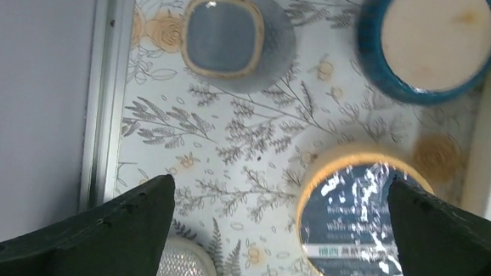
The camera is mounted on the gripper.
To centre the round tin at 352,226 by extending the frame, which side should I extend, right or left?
Right
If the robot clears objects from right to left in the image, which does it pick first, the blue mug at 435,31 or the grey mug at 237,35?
The blue mug
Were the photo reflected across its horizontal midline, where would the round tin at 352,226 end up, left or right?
Right
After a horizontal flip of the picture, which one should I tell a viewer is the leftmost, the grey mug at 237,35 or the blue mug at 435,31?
The blue mug
